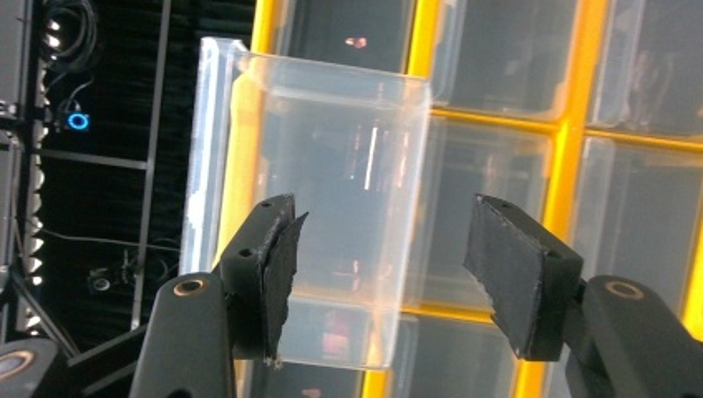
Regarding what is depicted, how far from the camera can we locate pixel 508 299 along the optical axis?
0.08 m

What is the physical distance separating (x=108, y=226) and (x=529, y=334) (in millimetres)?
2467

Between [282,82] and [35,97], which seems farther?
[35,97]

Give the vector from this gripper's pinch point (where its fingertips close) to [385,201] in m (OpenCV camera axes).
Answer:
(0.010, -0.006, 0.097)

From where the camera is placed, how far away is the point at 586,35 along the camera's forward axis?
205 mm

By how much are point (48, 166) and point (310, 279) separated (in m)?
2.56

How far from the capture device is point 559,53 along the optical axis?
0.21 metres

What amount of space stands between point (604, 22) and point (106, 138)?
2.42 m

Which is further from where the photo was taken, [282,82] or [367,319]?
[367,319]

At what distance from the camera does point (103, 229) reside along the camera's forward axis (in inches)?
81.52

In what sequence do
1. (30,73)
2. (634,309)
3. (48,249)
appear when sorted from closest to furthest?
(634,309) < (30,73) < (48,249)

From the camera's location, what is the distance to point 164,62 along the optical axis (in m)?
2.01

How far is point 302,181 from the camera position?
0.21 m

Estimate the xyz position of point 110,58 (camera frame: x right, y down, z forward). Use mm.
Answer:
(-1351, -786, 1999)

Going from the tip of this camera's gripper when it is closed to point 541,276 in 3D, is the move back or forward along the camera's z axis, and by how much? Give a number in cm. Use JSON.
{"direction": "back", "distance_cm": 4.2}

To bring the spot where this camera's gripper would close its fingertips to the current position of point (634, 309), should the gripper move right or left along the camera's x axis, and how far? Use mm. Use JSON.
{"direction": "right", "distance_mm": 38}

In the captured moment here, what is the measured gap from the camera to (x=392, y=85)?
19.4cm

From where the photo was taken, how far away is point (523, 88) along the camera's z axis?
0.21 meters

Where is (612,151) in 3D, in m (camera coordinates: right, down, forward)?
(0.150, -0.027, 0.205)

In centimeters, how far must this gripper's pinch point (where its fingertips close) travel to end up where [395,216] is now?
9.7

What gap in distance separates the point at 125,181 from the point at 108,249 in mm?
395

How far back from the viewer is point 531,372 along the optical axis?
0.729ft

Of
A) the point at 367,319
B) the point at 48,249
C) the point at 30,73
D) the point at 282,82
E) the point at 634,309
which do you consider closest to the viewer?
the point at 634,309

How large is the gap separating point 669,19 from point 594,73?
0.06 m

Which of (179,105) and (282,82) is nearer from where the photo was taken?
(282,82)

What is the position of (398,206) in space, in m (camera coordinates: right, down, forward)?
(0.027, 0.004, 0.208)

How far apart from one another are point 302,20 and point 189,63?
2.12m
